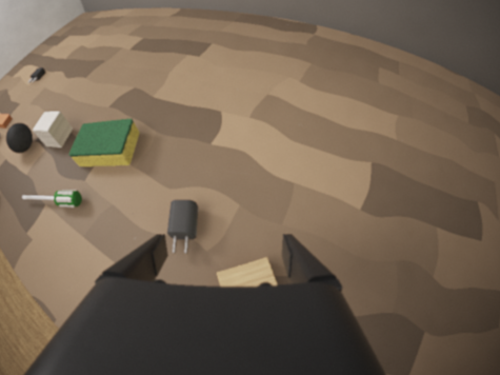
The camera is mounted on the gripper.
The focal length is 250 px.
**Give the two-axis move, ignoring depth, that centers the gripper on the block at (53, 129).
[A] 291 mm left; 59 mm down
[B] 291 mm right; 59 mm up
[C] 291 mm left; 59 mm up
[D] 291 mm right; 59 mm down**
[C]

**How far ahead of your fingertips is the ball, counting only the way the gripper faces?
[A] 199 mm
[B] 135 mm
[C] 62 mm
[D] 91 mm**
[A]

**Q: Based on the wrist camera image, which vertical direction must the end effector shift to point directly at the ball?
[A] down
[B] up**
[B]

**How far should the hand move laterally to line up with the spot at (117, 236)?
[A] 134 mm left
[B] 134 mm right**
[A]

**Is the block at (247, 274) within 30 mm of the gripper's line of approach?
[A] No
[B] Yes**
[A]

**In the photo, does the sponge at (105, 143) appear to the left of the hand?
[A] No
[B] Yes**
[B]

